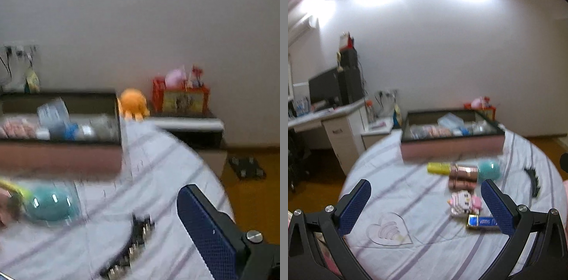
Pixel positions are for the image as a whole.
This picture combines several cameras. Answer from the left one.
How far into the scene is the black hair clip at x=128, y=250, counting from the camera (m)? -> That's 0.232 m.
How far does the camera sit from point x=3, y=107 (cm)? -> Its depth is about 50.7 cm.
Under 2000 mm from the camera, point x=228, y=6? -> yep
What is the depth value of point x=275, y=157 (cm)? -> Roughly 186.8 cm from the viewpoint.
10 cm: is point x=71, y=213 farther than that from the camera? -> yep
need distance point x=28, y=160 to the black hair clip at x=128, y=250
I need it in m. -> About 0.210 m apart.
